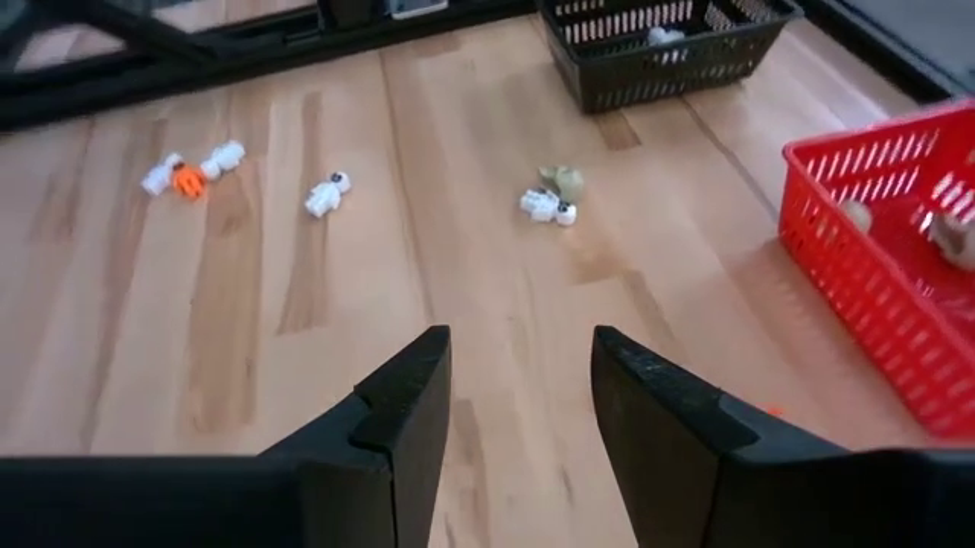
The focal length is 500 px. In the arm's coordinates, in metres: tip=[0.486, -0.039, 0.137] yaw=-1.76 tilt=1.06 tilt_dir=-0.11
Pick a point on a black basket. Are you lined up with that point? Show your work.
Black basket: pixel (666, 46)
Spot straight below the gripper: (554, 513)
Gap right in the picture ≈ 0.098 m
Gap up in the picture ≈ 0.262 m
Picture right, in the arm's axes = (cos(yaw), sin(yaw)) = (cos(-1.76), sin(-1.76)) = (-0.188, -0.982)
Picture up, in the arm's axes = (-sin(yaw), cos(yaw)) = (0.982, -0.188)
Move = gap right · picture right + gap up · picture up = 0.098 · (-0.188, -0.982) + 0.262 · (0.982, -0.188) = (0.239, -0.145) m
Target = tip + move = (0.486, -0.039) + (0.239, -0.145) = (0.725, -0.184) m
Length of the move = √(0.239² + (-0.145)²) = 0.280 m
Lined up (within 0.02 m)? 0.280 ≥ 0.02, so no
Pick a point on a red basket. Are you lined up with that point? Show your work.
Red basket: pixel (896, 274)
Spot straight below the gripper: (554, 513)
Gap right in the picture ≈ 0.147 m
Gap up in the picture ≈ 0.071 m
Picture right, in the arm's axes = (cos(yaw), sin(yaw)) = (cos(-1.76), sin(-1.76)) = (-0.188, -0.982)
Picture up, in the arm's axes = (-sin(yaw), cos(yaw)) = (0.982, -0.188)
Move = gap right · picture right + gap up · picture up = 0.147 · (-0.188, -0.982) + 0.071 · (0.982, -0.188) = (0.042, -0.158) m
Target = tip + move = (0.486, -0.039) + (0.042, -0.158) = (0.528, -0.197) m
Length of the move = √(0.042² + (-0.158)²) = 0.163 m
Lined up (within 0.02 m)? 0.163 ≥ 0.02, so no
